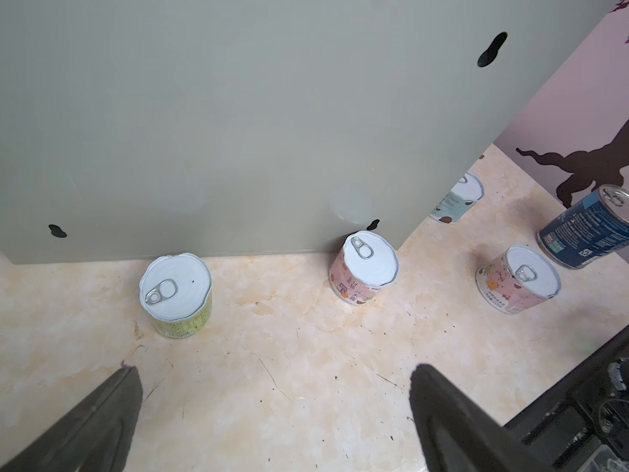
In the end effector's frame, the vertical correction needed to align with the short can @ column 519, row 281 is 15.3 cm down.
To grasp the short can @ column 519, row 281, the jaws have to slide right.
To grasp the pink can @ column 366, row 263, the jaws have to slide right.
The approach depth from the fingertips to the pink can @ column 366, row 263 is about 23.7 cm.
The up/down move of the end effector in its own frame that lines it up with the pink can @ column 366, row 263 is 12.0 cm down.
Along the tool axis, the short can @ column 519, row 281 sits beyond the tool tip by 24.3 cm.
